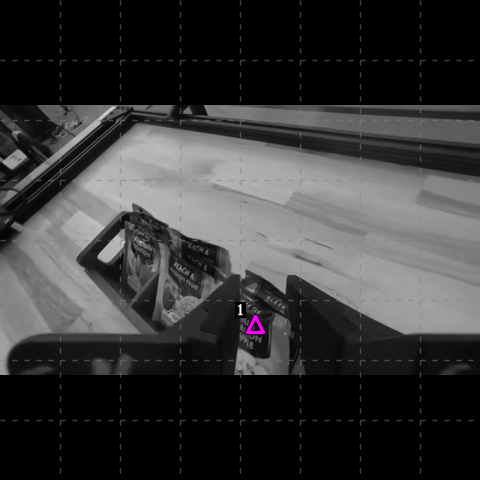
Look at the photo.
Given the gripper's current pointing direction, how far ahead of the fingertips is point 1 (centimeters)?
about 2.4 cm
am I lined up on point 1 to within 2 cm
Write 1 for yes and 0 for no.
0
